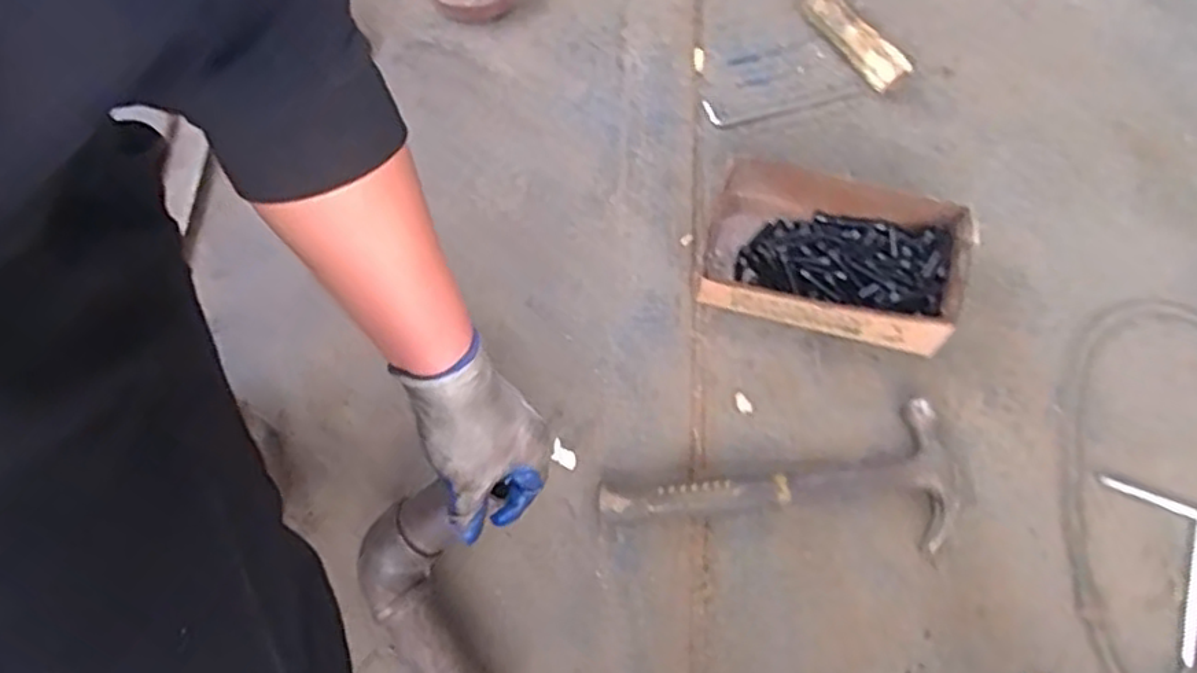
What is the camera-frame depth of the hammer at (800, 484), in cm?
71.1
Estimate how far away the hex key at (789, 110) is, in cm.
90.5
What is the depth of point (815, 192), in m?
0.752
